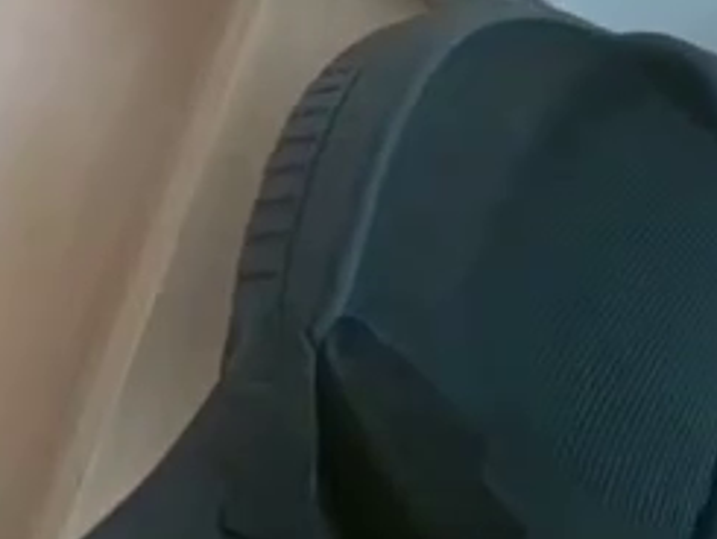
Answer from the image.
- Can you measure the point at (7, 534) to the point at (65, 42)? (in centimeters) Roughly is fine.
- Around 11 cm, point to point.
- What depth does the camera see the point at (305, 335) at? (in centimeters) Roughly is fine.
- 10 cm from the camera.
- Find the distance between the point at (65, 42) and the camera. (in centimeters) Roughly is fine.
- 19 cm.
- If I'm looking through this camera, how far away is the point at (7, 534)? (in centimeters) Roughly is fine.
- Somewhere near 19 cm.
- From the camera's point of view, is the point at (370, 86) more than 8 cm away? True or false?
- true
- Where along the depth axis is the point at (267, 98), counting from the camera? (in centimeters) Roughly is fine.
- 17 cm from the camera.
